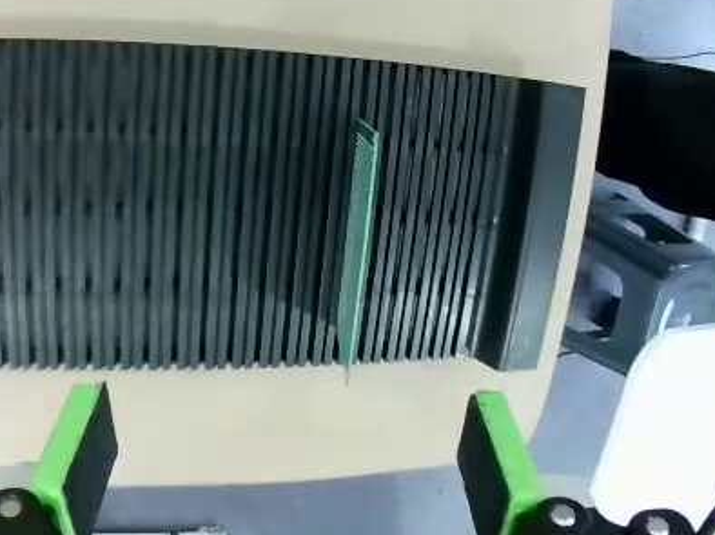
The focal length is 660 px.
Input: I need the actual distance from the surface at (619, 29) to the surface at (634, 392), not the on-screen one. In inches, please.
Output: roughly 47 inches
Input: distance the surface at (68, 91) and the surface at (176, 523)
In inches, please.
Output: roughly 56 inches
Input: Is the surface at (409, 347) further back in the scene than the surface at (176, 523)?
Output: no
